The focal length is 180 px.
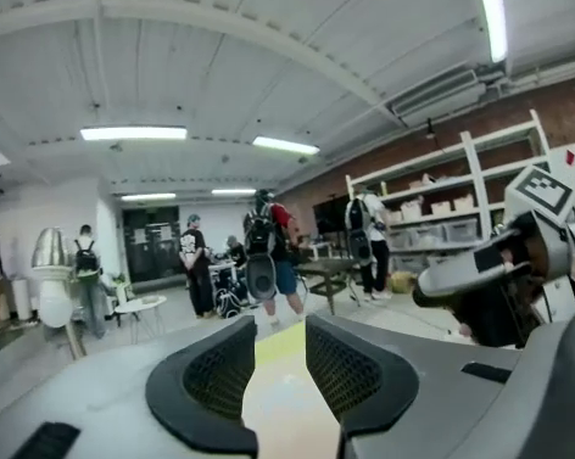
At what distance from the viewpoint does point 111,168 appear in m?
2.744

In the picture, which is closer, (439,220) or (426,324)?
(426,324)

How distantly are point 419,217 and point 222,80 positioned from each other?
3.271m

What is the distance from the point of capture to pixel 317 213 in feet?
14.751

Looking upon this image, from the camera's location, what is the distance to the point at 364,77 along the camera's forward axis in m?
1.902

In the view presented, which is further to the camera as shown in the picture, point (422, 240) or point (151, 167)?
point (151, 167)

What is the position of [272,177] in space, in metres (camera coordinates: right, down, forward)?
(-0.471, -1.649, 5.605)

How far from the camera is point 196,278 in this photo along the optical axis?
2.596m

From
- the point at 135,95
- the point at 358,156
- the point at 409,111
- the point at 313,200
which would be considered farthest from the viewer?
the point at 313,200

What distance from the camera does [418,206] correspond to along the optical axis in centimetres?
249.5

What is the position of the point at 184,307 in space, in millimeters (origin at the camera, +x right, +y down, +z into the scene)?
(-1987, 1529, 3113)

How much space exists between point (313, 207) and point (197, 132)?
10.118 ft

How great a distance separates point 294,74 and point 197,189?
398.8cm

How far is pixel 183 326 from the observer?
90.24 inches

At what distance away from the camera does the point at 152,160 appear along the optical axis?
3.029 metres

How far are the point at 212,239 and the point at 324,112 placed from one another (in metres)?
4.625

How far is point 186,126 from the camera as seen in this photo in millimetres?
2318

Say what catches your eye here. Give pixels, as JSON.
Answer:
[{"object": "folder", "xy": [291, 426]}]
